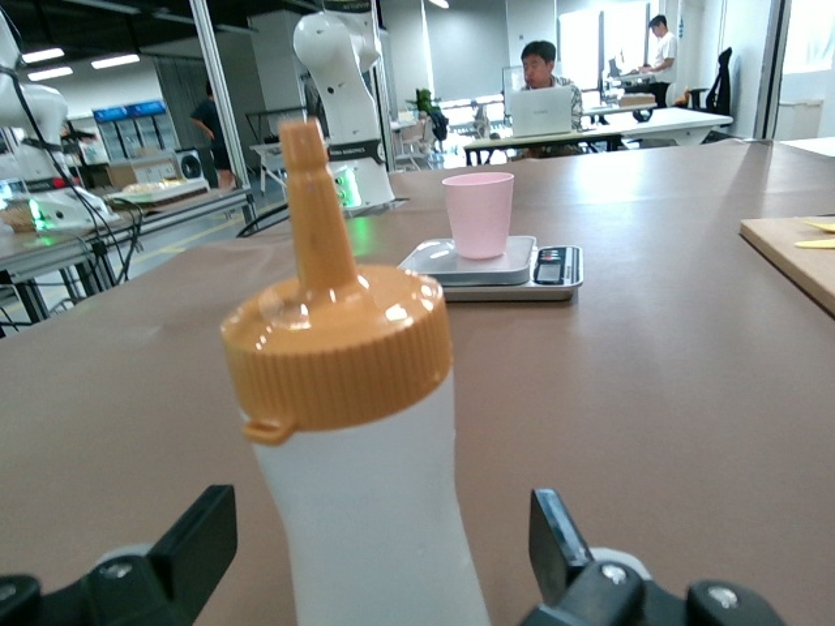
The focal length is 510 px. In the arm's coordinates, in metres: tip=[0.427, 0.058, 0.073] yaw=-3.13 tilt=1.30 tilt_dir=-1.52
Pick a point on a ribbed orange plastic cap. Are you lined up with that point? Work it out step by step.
Ribbed orange plastic cap: at (343, 344)
Spot straight below the gripper: below the picture
Gap right in the picture: about 0.006 m
Gap up in the picture: about -0.042 m, after correcting for the viewing angle (in raw pixels, the point is above the landing spot)
Picture right, in the arm's axes = (cos(yaw), sin(yaw)) = (cos(-3.13), sin(-3.13)) = (-1.000, -0.012)
Picture up, in the arm's axes = (-sin(yaw), cos(yaw)) = (0.012, -1.000)
Move = gap right * picture right + gap up * picture up = 0.006 * (-1.000, -0.012) + (-0.042) * (0.012, -1.000) = (-0.007, 0.042) m
Target = tip + move = (0.427, 0.058) + (-0.007, 0.042) = (0.420, 0.100) m
Distance to move = sqrt((-0.007)^2 + 0.042^2) = 0.043 m
Lined up (within 0.02 m)? 0.043 >= 0.02, so no
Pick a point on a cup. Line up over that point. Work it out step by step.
Cup: at (479, 198)
Spot straight below the gripper: below the picture
Gap right in the picture: about 0.080 m
Gap up in the picture: about 0.392 m
Picture right, in the arm's axes = (cos(yaw), sin(yaw)) = (cos(-3.13), sin(-3.13)) = (-1.000, -0.012)
Picture up, in the arm's axes = (-sin(yaw), cos(yaw)) = (0.012, -1.000)
Move = gap right * picture right + gap up * picture up = 0.080 * (-1.000, -0.012) + 0.392 * (0.012, -1.000) = (-0.075, -0.393) m
Target = tip + move = (0.427, 0.058) + (-0.075, -0.393) = (0.352, -0.335) m
Distance to move = sqrt((-0.075)^2 + (-0.393)^2) = 0.400 m
Lined up before the move (within 0.02 m)? 0.400 >= 0.02, so no
